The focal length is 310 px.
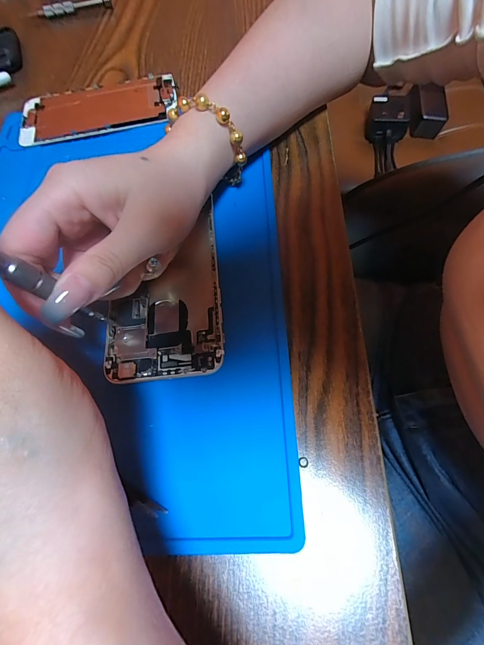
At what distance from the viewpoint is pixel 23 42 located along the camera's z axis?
1.068 feet

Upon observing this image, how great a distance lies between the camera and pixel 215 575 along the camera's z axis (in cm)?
14.3

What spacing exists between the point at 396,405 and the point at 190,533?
0.902ft

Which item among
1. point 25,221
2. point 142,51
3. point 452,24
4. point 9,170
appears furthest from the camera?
point 142,51

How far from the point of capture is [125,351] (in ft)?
0.570

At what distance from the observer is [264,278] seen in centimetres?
19.3

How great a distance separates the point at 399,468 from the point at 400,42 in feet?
1.320

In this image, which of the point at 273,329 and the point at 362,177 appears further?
the point at 362,177

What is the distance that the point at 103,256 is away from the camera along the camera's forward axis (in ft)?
0.453

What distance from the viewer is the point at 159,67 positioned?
11.32 inches

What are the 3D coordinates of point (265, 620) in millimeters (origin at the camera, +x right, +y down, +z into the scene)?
(10, 124, 136)

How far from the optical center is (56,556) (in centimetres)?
7.8

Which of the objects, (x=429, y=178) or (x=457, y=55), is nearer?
(x=457, y=55)

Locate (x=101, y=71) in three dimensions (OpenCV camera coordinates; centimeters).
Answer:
(-13.9, -24.8, 29.4)

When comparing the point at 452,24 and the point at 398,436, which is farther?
the point at 398,436

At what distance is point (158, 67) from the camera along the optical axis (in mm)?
287

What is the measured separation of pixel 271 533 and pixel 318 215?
18.3 cm

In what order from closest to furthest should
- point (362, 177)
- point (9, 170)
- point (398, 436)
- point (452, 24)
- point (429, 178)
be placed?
1. point (452, 24)
2. point (9, 170)
3. point (398, 436)
4. point (429, 178)
5. point (362, 177)

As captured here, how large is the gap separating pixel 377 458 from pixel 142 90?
331mm

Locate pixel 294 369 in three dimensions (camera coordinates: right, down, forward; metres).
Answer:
(0.029, 0.026, 0.175)

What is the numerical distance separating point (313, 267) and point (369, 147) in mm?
630

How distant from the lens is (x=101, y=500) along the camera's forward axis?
0.295ft

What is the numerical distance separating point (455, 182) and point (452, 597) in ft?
1.531
